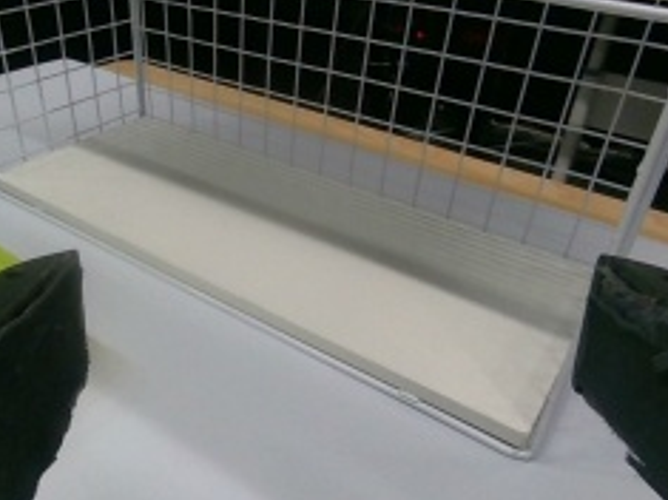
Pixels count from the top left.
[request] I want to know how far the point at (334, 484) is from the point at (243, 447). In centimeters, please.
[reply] 4 cm
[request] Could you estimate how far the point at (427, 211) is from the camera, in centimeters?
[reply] 44 cm
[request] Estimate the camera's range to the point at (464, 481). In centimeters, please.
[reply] 27 cm
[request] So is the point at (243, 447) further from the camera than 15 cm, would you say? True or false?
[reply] true
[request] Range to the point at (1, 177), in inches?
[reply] 17 in
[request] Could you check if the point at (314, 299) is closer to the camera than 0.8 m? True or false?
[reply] true
